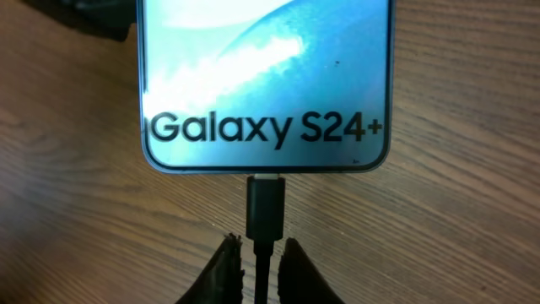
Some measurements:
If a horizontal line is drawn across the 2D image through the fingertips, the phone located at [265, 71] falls above it.
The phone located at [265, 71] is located 6 cm from the end effector's fingertips.
